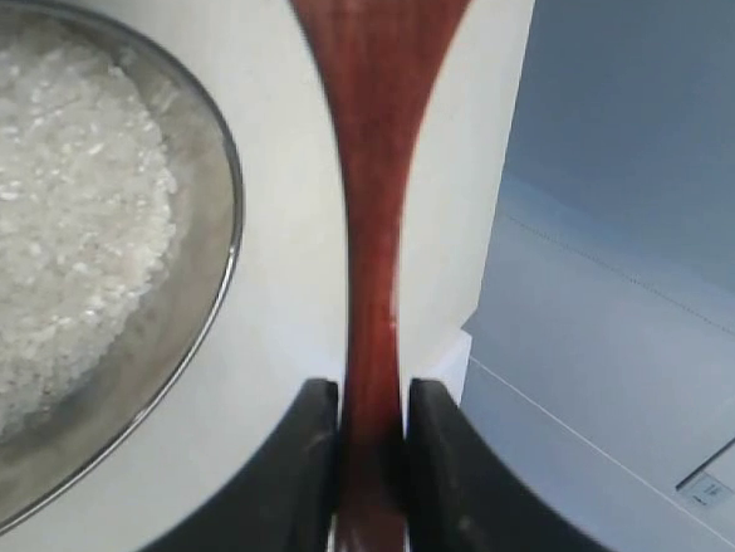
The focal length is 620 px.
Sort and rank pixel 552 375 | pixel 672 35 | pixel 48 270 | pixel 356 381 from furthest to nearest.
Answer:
1. pixel 552 375
2. pixel 672 35
3. pixel 48 270
4. pixel 356 381

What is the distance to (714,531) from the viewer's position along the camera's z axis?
4.104ft

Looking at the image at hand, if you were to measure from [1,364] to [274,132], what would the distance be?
14.5 cm

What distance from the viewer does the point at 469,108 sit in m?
0.422

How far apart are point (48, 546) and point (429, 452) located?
0.281 meters

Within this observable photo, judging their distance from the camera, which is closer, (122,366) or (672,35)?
(122,366)

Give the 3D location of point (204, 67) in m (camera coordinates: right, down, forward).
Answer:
(-0.058, -0.074, 0.220)

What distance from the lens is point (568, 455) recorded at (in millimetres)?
1400

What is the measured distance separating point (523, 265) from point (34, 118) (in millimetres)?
950

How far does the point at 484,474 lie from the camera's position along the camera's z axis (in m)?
0.084

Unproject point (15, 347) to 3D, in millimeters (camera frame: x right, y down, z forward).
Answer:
(-94, 19, 169)

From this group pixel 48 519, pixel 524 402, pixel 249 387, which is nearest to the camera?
pixel 48 519

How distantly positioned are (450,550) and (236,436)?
350 mm

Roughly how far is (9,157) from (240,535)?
0.116 m

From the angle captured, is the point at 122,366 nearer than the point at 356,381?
No

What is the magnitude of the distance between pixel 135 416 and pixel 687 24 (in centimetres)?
64.0

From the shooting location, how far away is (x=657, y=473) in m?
1.225

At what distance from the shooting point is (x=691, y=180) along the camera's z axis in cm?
72.1

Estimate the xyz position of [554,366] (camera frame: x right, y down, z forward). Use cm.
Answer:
(35.5, 17.1, 117.9)

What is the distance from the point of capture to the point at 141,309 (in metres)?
0.193

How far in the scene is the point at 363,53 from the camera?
0.265 feet

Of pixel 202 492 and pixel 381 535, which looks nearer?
pixel 381 535

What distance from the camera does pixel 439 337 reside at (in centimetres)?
66.4
